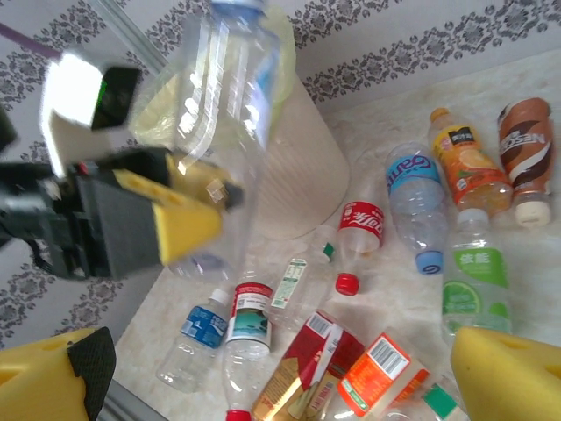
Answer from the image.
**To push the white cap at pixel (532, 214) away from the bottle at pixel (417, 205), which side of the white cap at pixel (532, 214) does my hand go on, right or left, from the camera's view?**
left

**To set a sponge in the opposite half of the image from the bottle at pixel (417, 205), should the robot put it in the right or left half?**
left

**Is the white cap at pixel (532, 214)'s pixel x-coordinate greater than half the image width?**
yes

